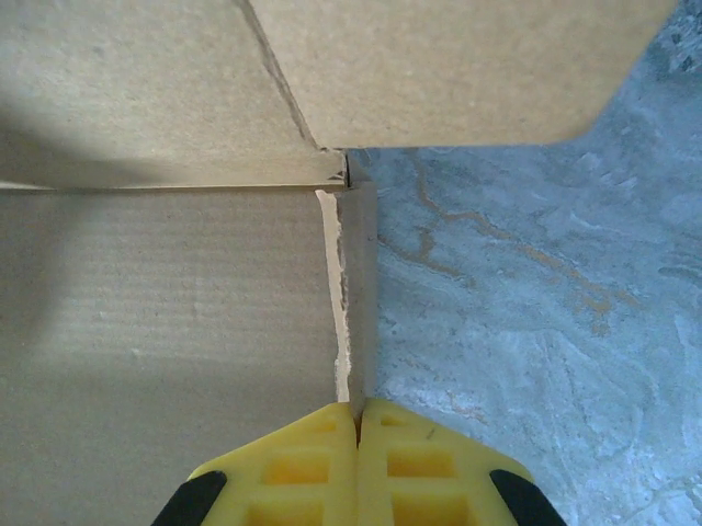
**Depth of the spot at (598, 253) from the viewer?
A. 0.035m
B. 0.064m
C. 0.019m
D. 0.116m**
D.

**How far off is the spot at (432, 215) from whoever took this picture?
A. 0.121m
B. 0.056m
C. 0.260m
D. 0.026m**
A.

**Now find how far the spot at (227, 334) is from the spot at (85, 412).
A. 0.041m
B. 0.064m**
B.

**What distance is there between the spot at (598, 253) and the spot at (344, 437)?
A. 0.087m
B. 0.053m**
A.

